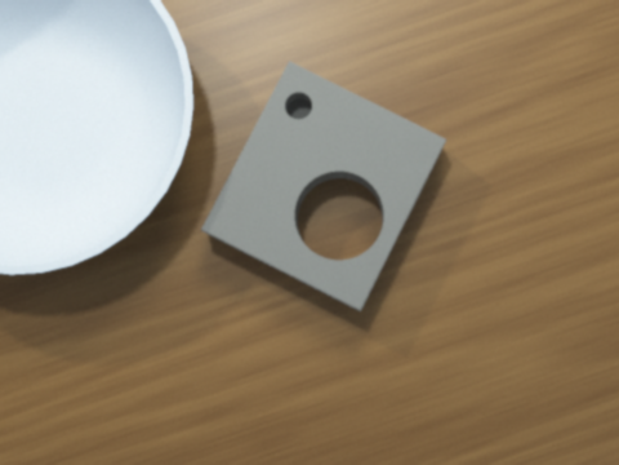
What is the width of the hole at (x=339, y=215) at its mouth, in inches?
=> 1.4 in
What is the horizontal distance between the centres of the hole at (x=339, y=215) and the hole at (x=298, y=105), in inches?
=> 1.8 in
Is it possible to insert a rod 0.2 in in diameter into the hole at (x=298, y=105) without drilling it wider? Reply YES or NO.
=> YES
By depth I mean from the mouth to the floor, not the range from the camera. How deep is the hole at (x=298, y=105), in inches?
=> 0.4 in
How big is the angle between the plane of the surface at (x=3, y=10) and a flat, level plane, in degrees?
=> 39 degrees
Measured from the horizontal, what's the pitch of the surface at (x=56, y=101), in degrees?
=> 0 degrees
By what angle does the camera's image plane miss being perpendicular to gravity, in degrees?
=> 6 degrees
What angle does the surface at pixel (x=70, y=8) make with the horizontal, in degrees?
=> 38 degrees
